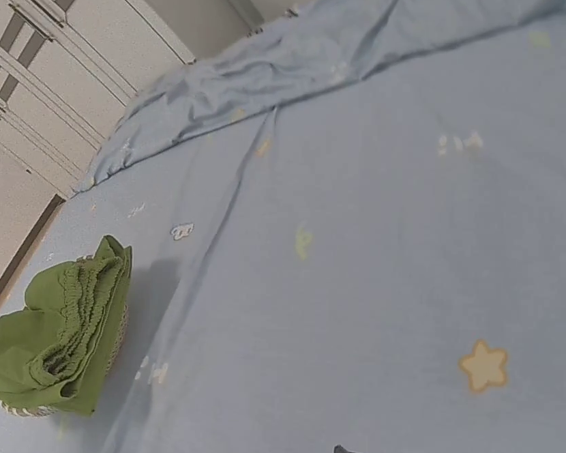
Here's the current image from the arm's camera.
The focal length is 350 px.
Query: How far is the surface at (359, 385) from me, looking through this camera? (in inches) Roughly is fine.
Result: around 11in
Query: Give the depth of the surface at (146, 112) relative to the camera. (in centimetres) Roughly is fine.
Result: around 94cm
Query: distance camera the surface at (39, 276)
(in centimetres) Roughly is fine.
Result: around 46cm
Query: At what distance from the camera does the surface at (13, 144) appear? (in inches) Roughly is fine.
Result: around 71in
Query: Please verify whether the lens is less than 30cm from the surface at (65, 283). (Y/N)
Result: N
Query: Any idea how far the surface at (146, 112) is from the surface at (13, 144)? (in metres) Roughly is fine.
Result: around 1.57m
